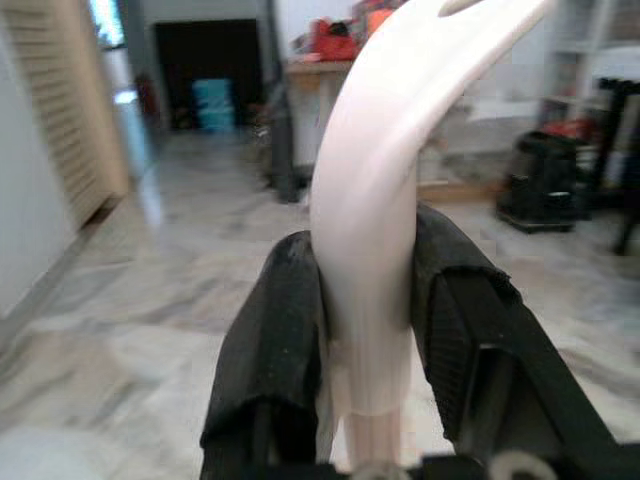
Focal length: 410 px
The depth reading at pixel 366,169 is 6 centimeters.
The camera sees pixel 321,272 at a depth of 8 centimeters.
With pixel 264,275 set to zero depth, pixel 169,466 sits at 82 centimeters.
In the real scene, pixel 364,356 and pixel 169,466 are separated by 100 centimeters, point to point.
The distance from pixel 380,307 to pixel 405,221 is 2 centimeters.
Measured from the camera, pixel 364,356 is 9 centimeters away.
